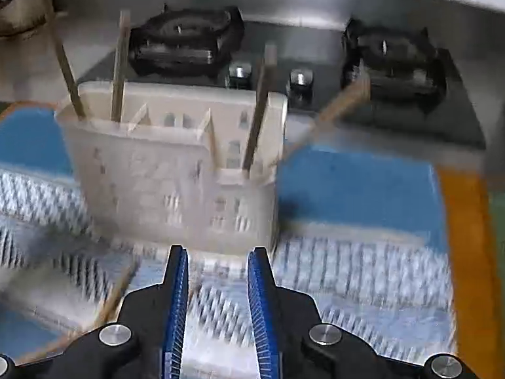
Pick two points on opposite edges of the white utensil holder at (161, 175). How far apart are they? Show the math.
Actual size ≈ 14.8 cm
Opposite edges: (160, 243), (173, 86)
Size in pixels = sqrt((173 - 160)^2 + (243 - 86)^2) = 158 px
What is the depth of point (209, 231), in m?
0.357
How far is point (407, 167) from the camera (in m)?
0.475
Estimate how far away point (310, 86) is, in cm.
66.5
